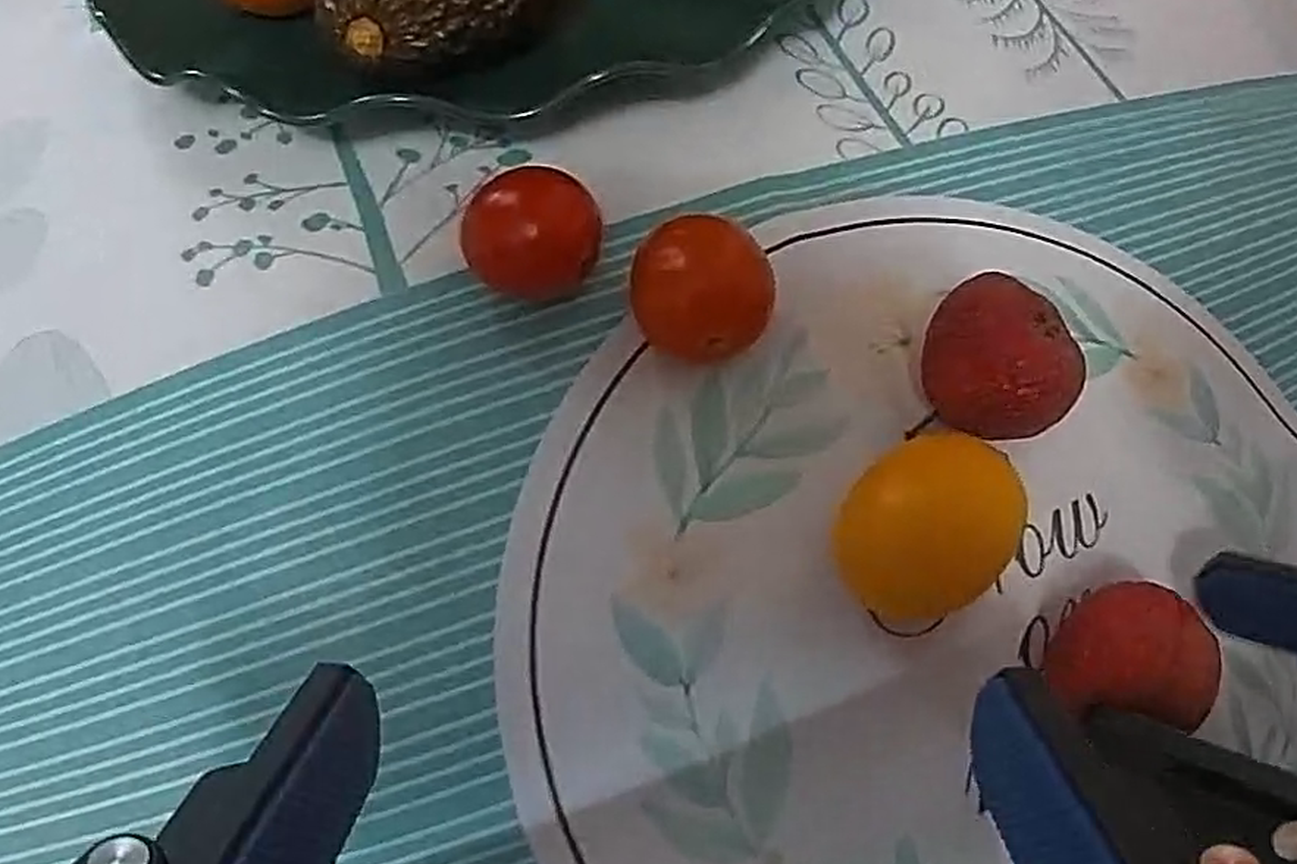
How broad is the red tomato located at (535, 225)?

2.8 centimetres.

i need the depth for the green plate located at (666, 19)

21.3 centimetres.

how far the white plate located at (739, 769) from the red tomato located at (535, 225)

10.8 centimetres.

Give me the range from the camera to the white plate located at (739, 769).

15.5 centimetres.

